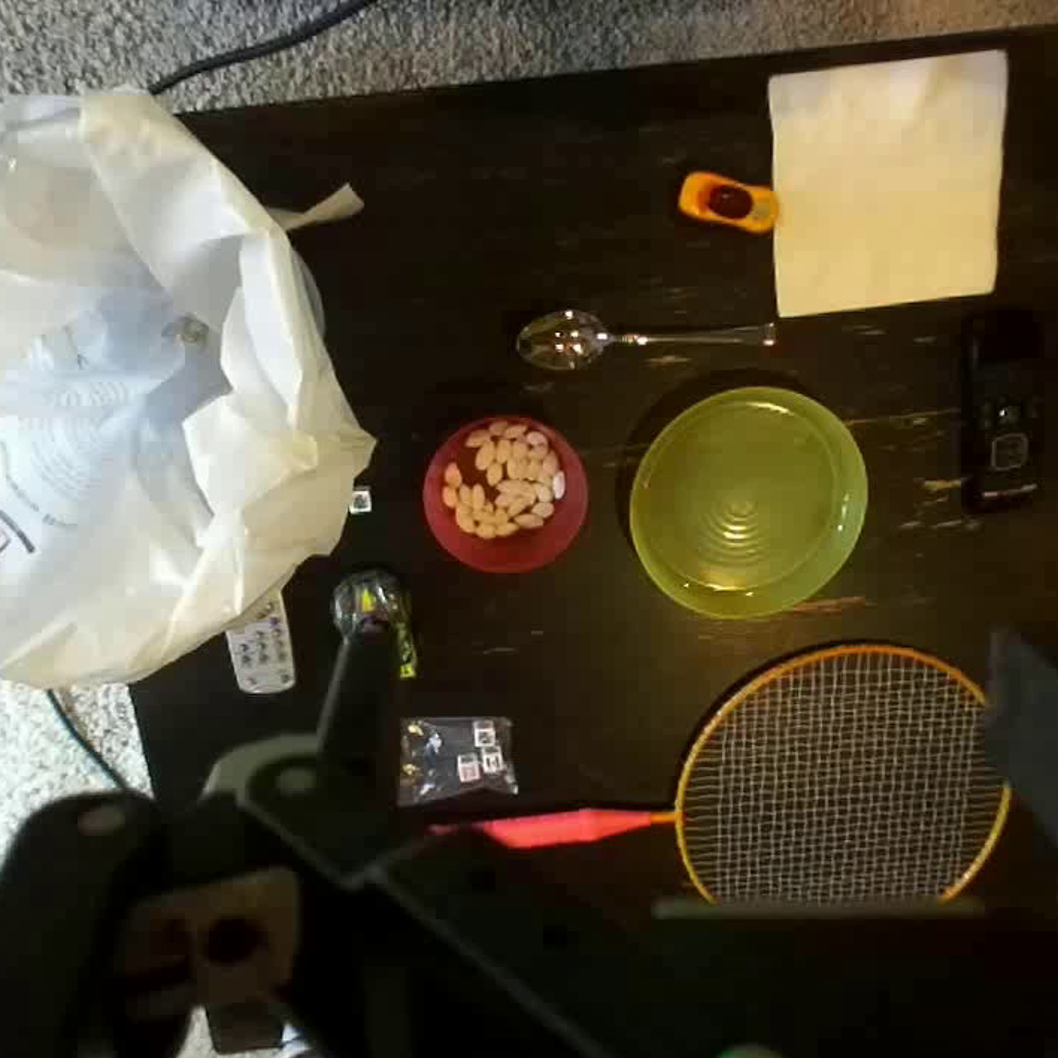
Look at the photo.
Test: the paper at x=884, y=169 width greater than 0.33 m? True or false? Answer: False
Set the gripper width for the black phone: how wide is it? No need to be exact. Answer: 0.06 m
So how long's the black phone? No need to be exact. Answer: 0.15 m
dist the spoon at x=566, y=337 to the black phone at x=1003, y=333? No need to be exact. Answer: 0.32 m
